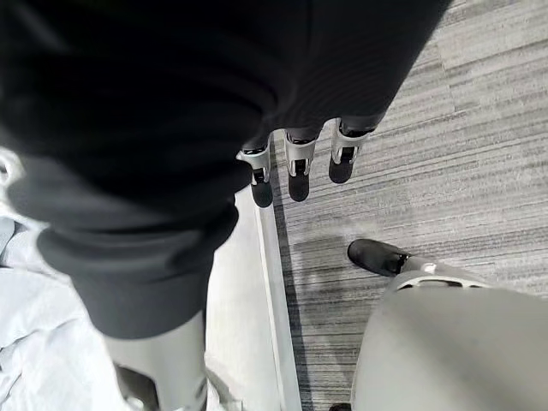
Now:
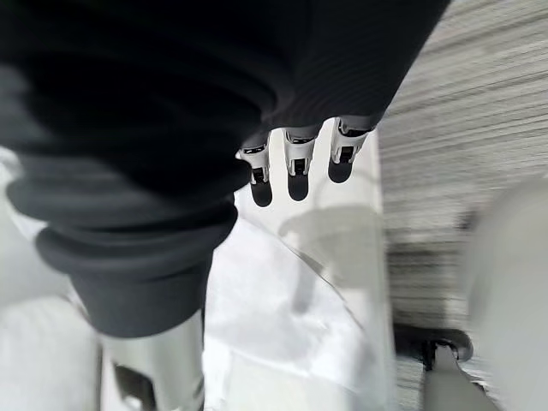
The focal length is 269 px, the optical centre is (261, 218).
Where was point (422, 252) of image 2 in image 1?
[332, 268]
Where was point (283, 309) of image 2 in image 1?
hidden
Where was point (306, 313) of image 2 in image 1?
hidden
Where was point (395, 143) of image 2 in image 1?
hidden
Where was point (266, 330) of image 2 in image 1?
hidden
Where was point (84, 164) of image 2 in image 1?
on the gripper
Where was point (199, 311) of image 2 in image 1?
on the gripper
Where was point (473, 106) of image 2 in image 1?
hidden
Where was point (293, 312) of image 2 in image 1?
hidden
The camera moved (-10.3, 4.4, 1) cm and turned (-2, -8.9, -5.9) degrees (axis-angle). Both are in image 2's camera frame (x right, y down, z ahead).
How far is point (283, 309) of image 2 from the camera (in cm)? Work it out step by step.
Match in image 1: hidden, so can't triangulate
Estimated depth ~ 28.9 cm
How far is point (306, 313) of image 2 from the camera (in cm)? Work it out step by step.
Match in image 1: hidden, so can't triangulate
Estimated depth ~ 27.9 cm
